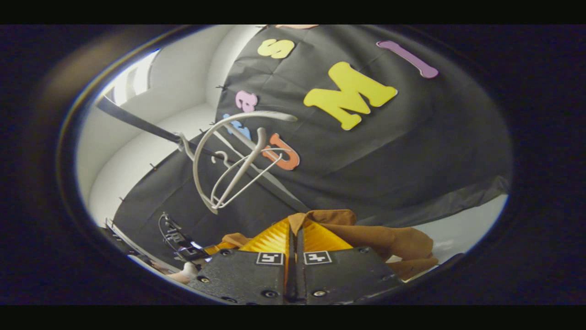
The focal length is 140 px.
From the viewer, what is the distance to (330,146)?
711mm

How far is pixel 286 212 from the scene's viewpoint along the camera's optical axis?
3.526 feet

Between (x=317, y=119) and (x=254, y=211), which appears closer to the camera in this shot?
(x=317, y=119)

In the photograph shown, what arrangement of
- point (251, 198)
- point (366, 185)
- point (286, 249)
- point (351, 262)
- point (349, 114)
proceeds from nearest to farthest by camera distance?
1. point (351, 262)
2. point (286, 249)
3. point (349, 114)
4. point (366, 185)
5. point (251, 198)

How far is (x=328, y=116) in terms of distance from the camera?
0.576 meters

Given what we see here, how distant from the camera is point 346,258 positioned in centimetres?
6.2

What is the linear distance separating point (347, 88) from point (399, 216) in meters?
1.021

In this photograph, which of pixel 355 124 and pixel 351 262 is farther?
pixel 355 124

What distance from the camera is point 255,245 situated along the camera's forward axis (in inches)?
3.49

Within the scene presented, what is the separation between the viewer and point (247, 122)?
2.927ft

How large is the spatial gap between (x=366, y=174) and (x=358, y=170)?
55 millimetres

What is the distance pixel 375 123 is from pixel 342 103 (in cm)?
16.9

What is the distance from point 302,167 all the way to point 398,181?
0.637 metres

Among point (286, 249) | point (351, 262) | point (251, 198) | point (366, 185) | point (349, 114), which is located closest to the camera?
point (351, 262)

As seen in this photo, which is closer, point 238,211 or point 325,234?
point 325,234

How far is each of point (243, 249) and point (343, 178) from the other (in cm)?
81.6

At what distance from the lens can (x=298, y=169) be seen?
3.197ft

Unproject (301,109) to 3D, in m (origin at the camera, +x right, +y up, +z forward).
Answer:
(0.038, 0.379, 0.617)

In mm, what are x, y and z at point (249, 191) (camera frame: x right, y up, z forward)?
(-352, -138, 1067)

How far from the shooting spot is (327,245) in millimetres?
88

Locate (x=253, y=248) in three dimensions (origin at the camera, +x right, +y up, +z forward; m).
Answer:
(-0.029, -0.060, 0.084)

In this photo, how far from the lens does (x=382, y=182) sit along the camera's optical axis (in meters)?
0.690

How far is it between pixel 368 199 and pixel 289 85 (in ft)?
3.029
